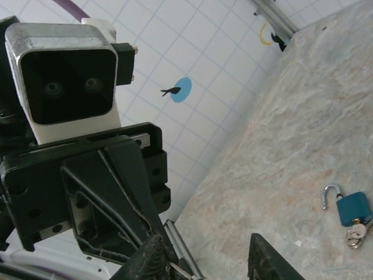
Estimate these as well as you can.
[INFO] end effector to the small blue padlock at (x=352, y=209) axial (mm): 185
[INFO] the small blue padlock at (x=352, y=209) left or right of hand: right
